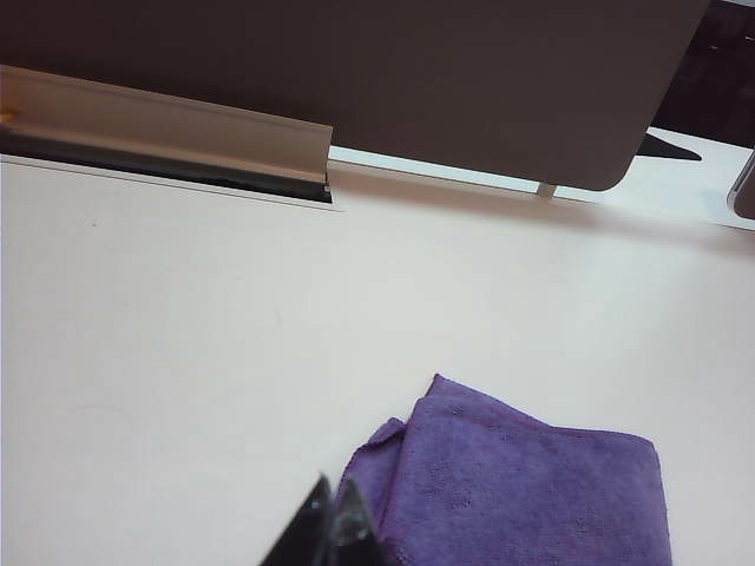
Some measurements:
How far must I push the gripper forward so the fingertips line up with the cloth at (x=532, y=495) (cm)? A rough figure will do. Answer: About 12 cm
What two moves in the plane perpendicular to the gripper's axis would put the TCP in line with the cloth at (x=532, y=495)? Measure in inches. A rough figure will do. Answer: 3 in to the right and 6 in down
